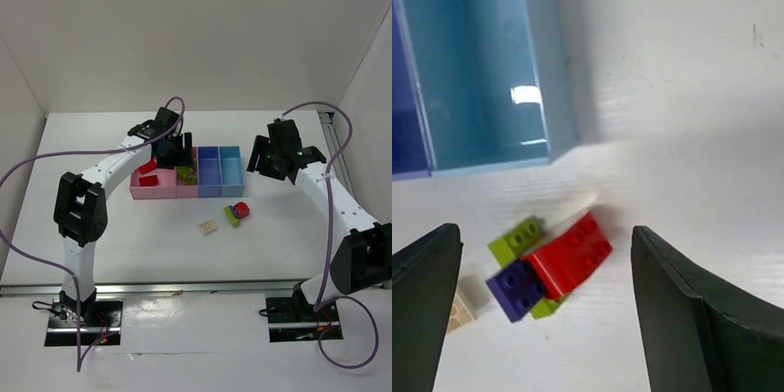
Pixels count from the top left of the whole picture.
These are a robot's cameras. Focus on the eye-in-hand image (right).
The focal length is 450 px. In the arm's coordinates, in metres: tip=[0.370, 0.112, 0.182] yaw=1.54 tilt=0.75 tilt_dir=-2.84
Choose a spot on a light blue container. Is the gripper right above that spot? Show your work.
Light blue container: at (477, 35)
Where the gripper would land: (624, 166)
Offset right in the picture ≈ -0.103 m
Offset up in the picture ≈ 0.089 m
Picture right, in the arm's axes = (cos(yaw), sin(yaw)) = (cos(1.54), sin(1.54)) = (0.031, 1.000)
Picture up, in the arm's axes = (-sin(yaw), cos(yaw)) = (-1.000, 0.031)
Move = offset right · picture right + offset up · picture up = -0.103 · (0.031, 1.000) + 0.089 · (-1.000, 0.031) = (-0.092, -0.100) m
Goal = tip + move = (0.370, 0.112) + (-0.092, -0.100) = (0.278, 0.012) m
Distance to move = √((-0.092)² + (-0.100)²) = 0.136 m
Lined up (within 0.02 m)? 0.136 ≥ 0.02, so no
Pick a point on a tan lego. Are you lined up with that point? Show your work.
Tan lego: at (462, 309)
Where the gripper would land: (624, 166)
Offset right in the picture ≈ -0.117 m
Offset up in the picture ≈ -0.113 m
Picture right, in the arm's axes = (cos(yaw), sin(yaw)) = (cos(1.54), sin(1.54)) = (0.031, 1.000)
Picture up, in the arm's axes = (-sin(yaw), cos(yaw)) = (-1.000, 0.031)
Move = offset right · picture right + offset up · picture up = -0.117 · (0.031, 1.000) + (-0.113) · (-1.000, 0.031) = (0.109, -0.121) m
Goal = tip + move = (0.370, 0.112) + (0.109, -0.121) = (0.479, -0.009) m
Distance to move = √(0.109² + (-0.121)²) = 0.163 m
Lined up (within 0.02 m)? 0.163 ≥ 0.02, so no
